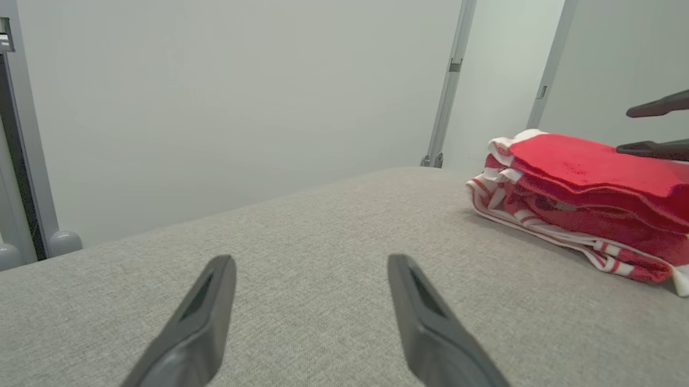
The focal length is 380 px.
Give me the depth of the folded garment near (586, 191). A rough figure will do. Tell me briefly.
The depth of the folded garment near (586, 191) is 288 mm.
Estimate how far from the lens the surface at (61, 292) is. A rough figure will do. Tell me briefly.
The surface at (61, 292) appears at a camera distance of 205 mm.
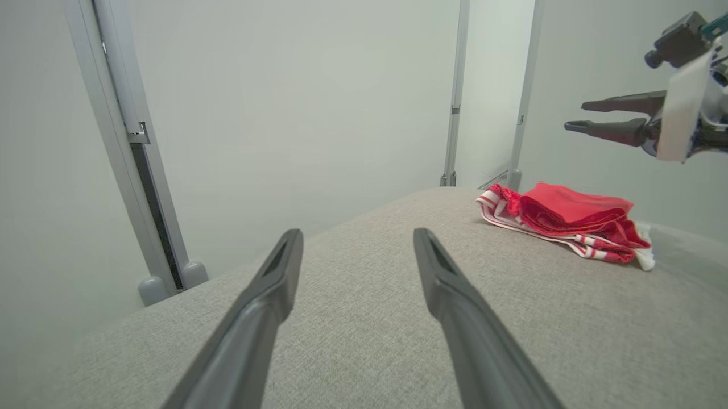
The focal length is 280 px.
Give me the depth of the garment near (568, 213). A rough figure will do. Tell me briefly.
The depth of the garment near (568, 213) is 309 mm.
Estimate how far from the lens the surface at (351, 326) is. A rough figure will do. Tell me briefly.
The surface at (351, 326) appears at a camera distance of 200 mm.
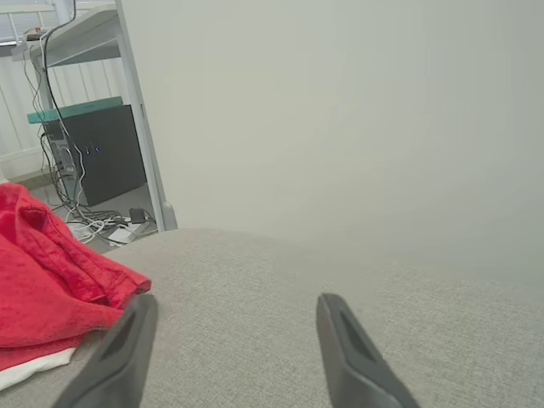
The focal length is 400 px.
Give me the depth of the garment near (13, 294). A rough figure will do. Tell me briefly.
The depth of the garment near (13, 294) is 265 mm.
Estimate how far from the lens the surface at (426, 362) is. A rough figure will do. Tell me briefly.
The surface at (426, 362) appears at a camera distance of 239 mm.
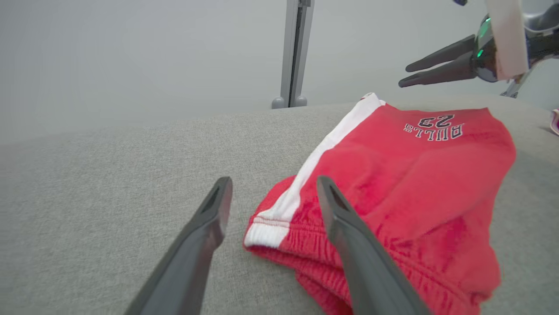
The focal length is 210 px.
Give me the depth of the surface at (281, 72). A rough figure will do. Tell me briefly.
The depth of the surface at (281, 72) is 612 mm.
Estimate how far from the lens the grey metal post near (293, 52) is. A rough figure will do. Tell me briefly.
The grey metal post near (293, 52) appears at a camera distance of 589 mm.
